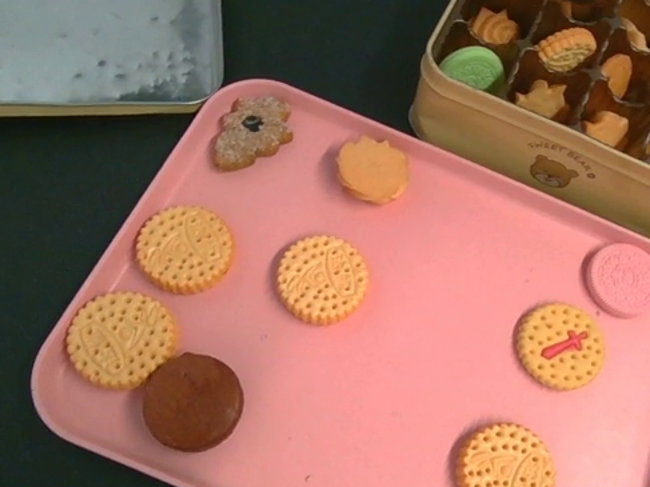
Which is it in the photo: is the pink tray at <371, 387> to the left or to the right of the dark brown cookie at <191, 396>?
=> right
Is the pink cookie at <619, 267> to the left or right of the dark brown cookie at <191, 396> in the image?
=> right
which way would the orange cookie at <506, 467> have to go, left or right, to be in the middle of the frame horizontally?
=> left
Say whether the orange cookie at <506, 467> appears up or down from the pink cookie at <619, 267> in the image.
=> down
